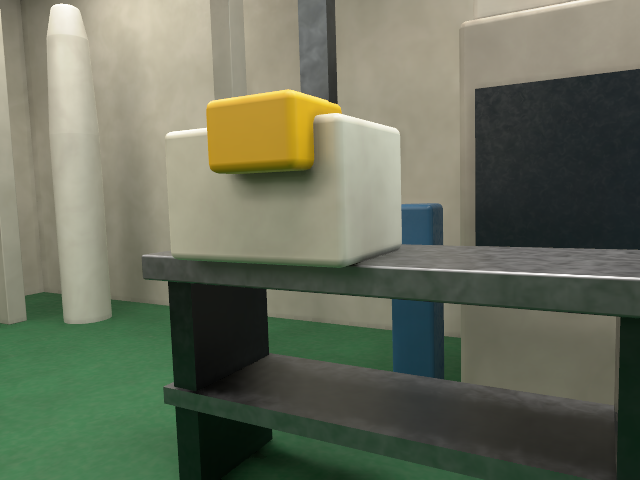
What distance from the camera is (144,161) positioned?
5.59 metres

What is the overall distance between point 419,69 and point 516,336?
2368 mm

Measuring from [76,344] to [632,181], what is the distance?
13.317 feet

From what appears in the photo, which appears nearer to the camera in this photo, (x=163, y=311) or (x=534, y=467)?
(x=534, y=467)

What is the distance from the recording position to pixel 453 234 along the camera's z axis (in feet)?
13.21

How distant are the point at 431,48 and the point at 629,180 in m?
2.23

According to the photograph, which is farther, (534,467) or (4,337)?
(4,337)

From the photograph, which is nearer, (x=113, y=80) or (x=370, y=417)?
(x=370, y=417)

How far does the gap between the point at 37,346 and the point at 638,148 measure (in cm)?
436.4

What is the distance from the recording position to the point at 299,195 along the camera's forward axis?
5.016ft

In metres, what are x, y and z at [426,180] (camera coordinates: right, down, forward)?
(0.848, -0.474, 4.090)

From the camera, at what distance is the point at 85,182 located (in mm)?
4845

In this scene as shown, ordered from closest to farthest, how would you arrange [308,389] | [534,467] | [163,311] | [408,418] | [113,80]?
[534,467], [408,418], [308,389], [163,311], [113,80]

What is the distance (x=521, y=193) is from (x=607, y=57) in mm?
672

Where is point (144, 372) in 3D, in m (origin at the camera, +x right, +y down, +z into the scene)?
(-1.195, 0.902, 3.495)

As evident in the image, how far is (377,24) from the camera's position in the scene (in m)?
4.16

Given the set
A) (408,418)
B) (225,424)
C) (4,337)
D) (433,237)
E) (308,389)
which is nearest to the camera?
(408,418)

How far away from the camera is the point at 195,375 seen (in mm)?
2013

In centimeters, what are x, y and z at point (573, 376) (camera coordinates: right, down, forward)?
(119.0, 64.1, 241.1)

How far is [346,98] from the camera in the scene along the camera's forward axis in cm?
435.8

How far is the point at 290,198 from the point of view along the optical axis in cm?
154.5

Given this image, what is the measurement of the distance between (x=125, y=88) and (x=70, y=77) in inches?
35.90

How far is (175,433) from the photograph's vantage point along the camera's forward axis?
258.1 centimetres
